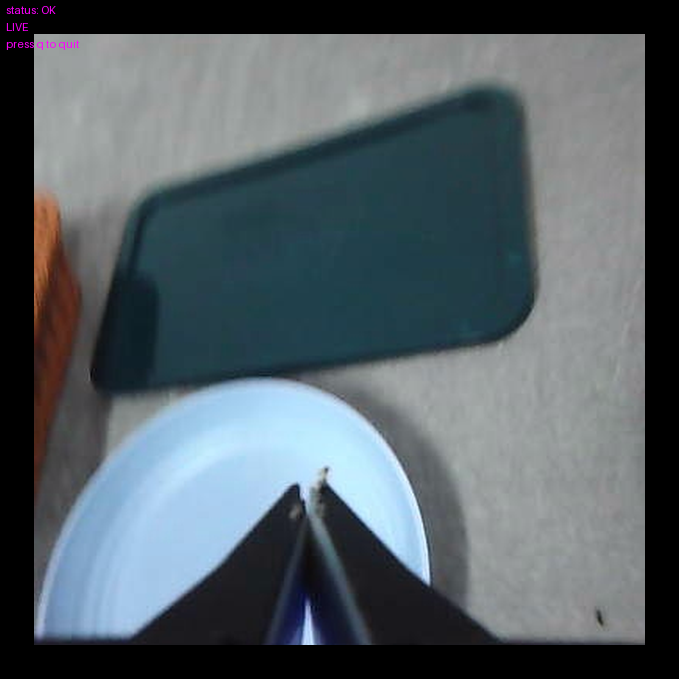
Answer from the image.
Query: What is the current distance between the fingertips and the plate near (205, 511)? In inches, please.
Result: 9.9
